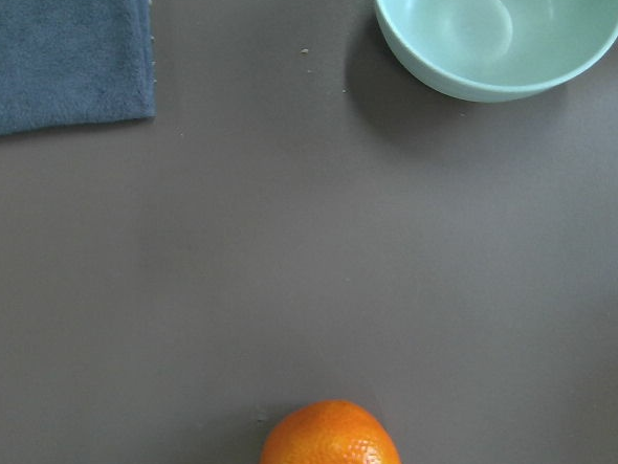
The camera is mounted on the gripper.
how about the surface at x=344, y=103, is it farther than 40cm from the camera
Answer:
No.
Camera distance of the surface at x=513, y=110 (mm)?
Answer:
Around 296mm.
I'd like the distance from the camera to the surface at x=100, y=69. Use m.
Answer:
Around 0.289m.
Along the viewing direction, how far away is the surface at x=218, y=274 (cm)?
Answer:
Around 28.3cm.
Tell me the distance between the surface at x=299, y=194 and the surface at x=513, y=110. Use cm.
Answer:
Around 14.1cm.
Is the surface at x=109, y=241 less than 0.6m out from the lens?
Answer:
Yes.
